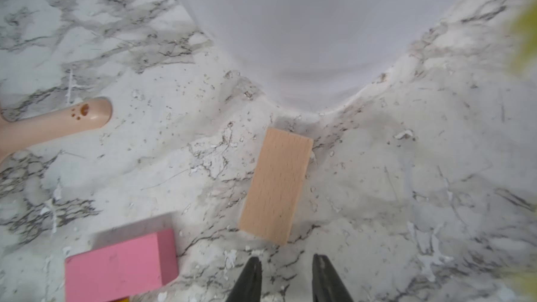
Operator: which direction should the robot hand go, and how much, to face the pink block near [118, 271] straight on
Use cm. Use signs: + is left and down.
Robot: (9.5, 2.0)
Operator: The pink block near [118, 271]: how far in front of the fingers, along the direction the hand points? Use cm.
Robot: 1.2
